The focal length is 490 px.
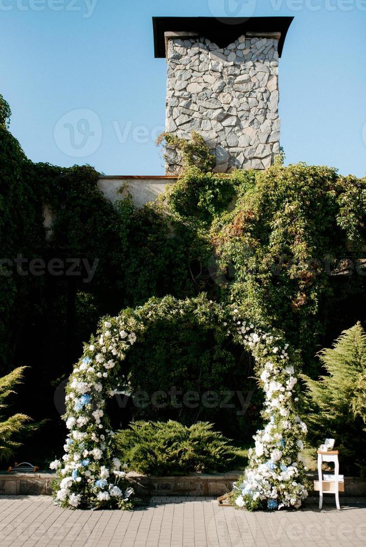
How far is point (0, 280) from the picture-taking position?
9.23 metres

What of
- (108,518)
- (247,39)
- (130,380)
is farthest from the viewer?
(247,39)

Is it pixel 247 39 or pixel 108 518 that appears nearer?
pixel 108 518

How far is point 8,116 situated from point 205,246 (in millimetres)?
4854

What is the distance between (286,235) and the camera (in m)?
10.0

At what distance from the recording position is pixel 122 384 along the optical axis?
33.3 feet

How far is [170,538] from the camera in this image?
18.4ft

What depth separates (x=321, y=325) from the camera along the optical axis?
1017 cm

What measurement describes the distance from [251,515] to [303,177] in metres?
6.71

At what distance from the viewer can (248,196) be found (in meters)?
10.4

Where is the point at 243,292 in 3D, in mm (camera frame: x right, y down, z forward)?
(1238, 380, 9930)

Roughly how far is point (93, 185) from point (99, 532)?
720cm

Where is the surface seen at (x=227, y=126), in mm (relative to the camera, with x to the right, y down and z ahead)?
(1129, -3767, 12500)

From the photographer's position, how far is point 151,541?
5.52 meters

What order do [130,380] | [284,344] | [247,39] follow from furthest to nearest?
1. [247,39]
2. [130,380]
3. [284,344]

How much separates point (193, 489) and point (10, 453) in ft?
9.24

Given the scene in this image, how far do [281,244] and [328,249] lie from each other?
1.08m

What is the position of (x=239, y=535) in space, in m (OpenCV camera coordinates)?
(0.66, 3.05, 5.68)

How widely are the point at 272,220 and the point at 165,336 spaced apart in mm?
3350

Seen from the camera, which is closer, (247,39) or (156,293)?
(156,293)

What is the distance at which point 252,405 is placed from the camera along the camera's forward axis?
10.6 m

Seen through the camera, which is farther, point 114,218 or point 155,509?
point 114,218

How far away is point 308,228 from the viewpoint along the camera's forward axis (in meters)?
10.0
